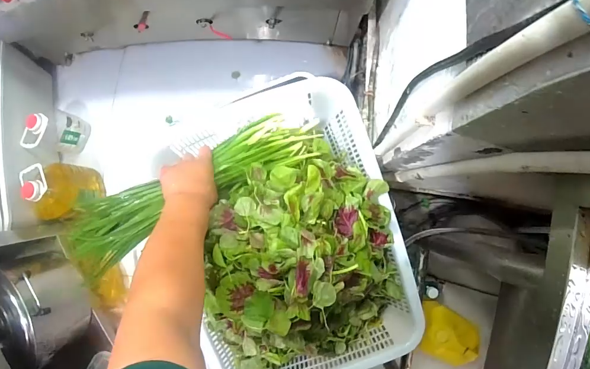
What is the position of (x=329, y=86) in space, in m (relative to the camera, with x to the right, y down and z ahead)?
(0.066, -0.201, 0.723)

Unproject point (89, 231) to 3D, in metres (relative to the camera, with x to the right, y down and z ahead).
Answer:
(-0.343, 0.060, 0.534)

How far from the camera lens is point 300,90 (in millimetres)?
764

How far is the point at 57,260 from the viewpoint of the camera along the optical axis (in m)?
0.871

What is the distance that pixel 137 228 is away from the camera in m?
0.539

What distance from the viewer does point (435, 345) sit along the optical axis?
78.0 centimetres

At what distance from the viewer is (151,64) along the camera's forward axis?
109.7 cm

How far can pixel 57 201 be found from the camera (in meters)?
0.893

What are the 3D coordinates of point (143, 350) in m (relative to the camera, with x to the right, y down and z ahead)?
(-0.120, 0.121, 0.242)

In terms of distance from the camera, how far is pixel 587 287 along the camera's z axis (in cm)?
29.1

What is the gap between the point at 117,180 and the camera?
1108mm

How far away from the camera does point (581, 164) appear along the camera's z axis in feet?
0.783
